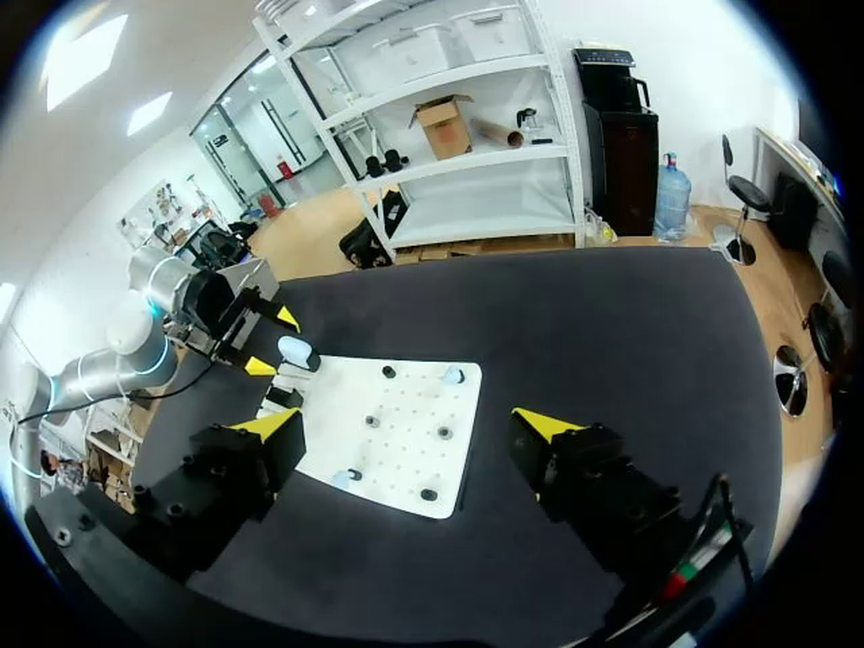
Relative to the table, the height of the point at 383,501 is 0.0 centimetres.
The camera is 26.1 centimetres above the table.
